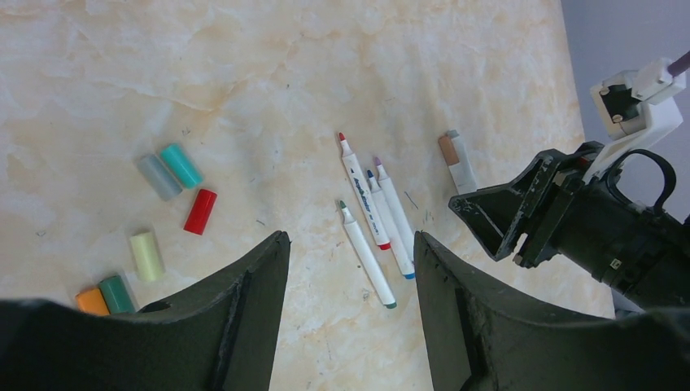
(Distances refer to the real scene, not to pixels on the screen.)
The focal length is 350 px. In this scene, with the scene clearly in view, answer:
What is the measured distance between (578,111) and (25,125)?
2.074 feet

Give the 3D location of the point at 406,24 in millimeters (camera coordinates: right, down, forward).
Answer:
(56, -172, 351)

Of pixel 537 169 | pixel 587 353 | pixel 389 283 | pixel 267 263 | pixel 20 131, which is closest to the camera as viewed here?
pixel 587 353

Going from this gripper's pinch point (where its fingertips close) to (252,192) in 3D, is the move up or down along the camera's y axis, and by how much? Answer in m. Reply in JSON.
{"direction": "up", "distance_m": 0.022}

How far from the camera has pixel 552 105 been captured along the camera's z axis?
49.2 cm

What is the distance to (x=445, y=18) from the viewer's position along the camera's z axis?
14.99 inches

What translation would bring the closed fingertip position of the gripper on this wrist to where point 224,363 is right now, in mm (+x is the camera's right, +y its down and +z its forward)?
(-27, 16, -75)

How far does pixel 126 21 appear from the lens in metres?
0.224

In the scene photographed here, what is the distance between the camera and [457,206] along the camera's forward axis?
0.341 m

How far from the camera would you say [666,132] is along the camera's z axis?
219mm

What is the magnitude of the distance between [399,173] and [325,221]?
0.092 meters

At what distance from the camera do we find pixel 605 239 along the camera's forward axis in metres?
0.239

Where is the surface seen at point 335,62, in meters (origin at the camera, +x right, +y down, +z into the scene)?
(-0.013, -0.116, 0.306)

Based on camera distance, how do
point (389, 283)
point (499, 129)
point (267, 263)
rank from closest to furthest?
1. point (267, 263)
2. point (389, 283)
3. point (499, 129)

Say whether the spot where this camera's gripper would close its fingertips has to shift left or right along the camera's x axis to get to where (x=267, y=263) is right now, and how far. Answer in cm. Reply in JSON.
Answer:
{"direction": "left", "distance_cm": 2.6}

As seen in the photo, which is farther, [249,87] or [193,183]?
[249,87]

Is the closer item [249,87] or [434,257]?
[434,257]

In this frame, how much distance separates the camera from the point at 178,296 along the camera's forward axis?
0.267 ft

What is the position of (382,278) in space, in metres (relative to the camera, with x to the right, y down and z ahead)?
(0.029, 0.075, 0.319)

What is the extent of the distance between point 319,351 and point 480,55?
0.364m

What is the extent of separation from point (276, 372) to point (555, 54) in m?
0.540

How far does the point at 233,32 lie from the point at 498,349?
10.71 inches

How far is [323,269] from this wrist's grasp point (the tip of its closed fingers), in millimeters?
153

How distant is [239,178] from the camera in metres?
0.260

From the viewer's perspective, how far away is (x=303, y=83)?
0.949 ft

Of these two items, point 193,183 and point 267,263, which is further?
point 193,183

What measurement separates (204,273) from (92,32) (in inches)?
6.62
